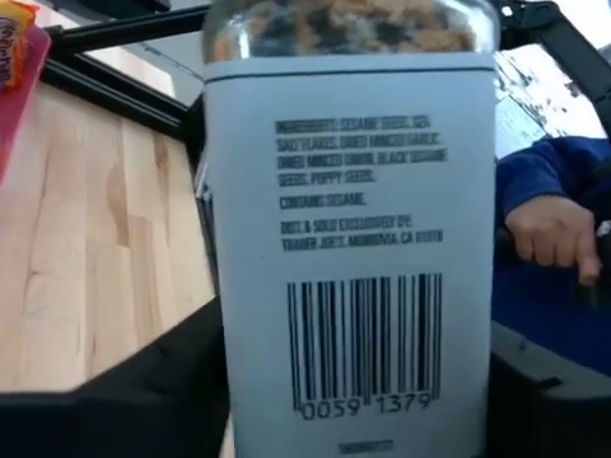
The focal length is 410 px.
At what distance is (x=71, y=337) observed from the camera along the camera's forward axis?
31.3 centimetres

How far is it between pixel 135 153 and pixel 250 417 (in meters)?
0.505

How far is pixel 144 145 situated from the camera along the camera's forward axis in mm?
534

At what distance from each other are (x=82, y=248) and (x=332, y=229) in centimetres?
37.3

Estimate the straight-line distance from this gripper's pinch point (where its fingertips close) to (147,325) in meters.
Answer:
0.307

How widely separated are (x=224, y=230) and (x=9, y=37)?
1.386 ft

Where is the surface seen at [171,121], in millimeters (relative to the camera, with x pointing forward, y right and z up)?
(586, -194, 155)

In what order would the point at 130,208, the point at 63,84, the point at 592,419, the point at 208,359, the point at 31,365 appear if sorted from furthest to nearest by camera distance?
1. the point at 63,84
2. the point at 130,208
3. the point at 31,365
4. the point at 208,359
5. the point at 592,419

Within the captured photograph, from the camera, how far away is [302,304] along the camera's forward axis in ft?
0.209

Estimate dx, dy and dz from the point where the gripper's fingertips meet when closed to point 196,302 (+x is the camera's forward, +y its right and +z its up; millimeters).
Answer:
(318, -120, -57)

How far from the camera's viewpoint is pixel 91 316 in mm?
335

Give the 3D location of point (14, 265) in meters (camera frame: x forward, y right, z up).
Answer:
(0.316, -0.232, -0.029)

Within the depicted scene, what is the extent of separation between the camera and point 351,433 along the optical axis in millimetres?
67

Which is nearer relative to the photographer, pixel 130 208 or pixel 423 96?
pixel 423 96

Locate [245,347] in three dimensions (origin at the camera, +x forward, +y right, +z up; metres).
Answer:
(0.064, -0.010, -0.019)

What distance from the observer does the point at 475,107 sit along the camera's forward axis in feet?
0.204

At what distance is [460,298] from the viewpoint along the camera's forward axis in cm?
6.6

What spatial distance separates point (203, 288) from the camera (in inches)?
17.60

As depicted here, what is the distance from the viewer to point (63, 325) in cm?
31.4

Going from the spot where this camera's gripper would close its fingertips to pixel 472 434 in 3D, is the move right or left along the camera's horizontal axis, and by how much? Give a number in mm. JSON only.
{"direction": "right", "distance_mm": 23}

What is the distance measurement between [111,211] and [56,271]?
100 mm

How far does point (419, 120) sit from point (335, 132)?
0.013 meters

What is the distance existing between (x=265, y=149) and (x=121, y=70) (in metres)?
0.620

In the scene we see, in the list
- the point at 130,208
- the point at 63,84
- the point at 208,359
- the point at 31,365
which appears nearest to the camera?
the point at 208,359

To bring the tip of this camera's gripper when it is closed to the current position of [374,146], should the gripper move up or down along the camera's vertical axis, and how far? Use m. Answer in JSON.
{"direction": "up", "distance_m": 0.032}

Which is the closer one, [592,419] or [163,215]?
[592,419]
